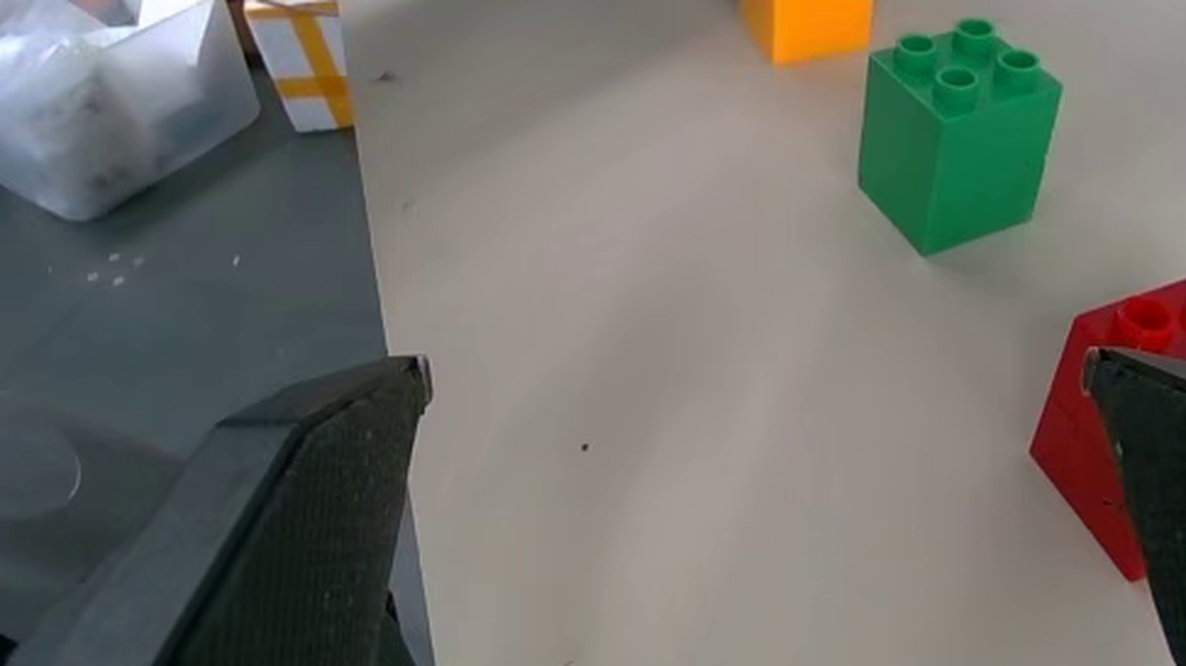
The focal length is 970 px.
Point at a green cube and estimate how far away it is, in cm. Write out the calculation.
Pixel: (962, 103)
Opposite edges: (865, 128), (1048, 145)
Size in the image = √((1048 − 865)² + (145 − 128)²) = 184 px
Real size ≈ 4.1 cm
Distance from the camera = focal length × real size / size in the image = 970 × 4.1 / 184 = 21.6 cm
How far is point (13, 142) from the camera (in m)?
1.171
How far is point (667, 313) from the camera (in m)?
0.214
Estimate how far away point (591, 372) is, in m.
0.201
